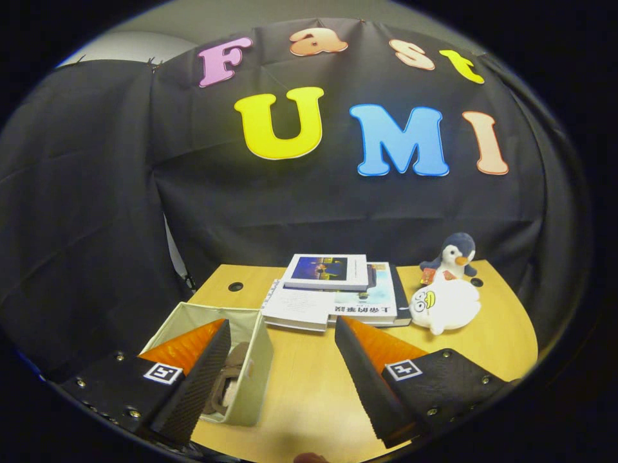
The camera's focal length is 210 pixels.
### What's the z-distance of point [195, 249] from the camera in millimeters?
approx. 928 millimetres

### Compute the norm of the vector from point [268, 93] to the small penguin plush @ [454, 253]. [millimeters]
approx. 861 millimetres

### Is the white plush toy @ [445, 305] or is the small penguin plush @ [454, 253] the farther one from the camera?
the small penguin plush

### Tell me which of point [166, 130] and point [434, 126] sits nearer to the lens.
point [434, 126]

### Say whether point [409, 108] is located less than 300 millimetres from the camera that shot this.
no

